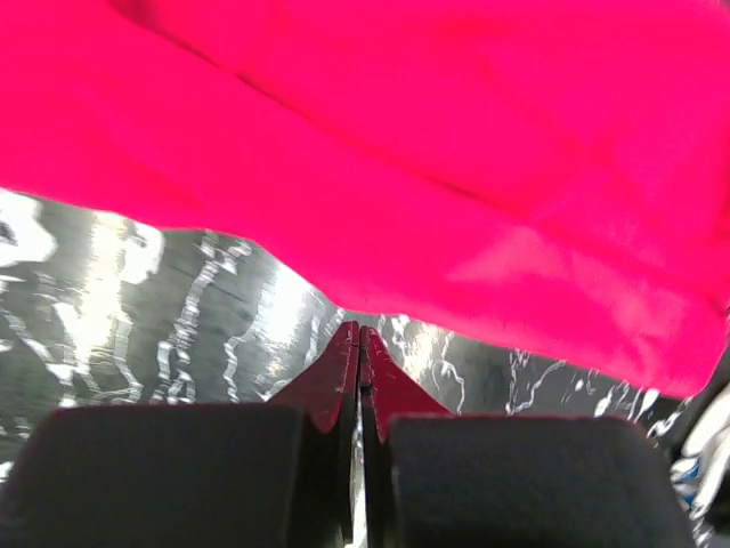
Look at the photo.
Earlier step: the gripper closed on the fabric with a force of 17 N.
Find out if the magenta-pink t-shirt at (456, 148) is farther than 30 cm from the camera
Return a boolean. -> false
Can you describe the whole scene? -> A bright pink cloth covers the upper part of the view, resting on a glossy dark surface with white marble-like veins. The gripper's two dark fingers reach in from the bottom, with their tips close together near the edge of the cloth. At the lower right edge there is a partly visible white item with some blue on it.
Determine whether pixel (396, 279) is located at a distance greater than 20 cm from the camera. Return a boolean. -> true
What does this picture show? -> A gripper is held over a bright pink piece of fabric lying on a dark, marble-patterned surface.
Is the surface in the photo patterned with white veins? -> Yes, it has white marble-like veins.
Checking: how far is pixel (227, 256) from the magenta-pink t-shirt at (456, 148), in centimetres? Round it. -> 13
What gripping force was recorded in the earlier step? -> The recorded gripping force was 17 N.
How far from the camera would you say pixel (346, 38) is, in centimetres? Round it. -> 21
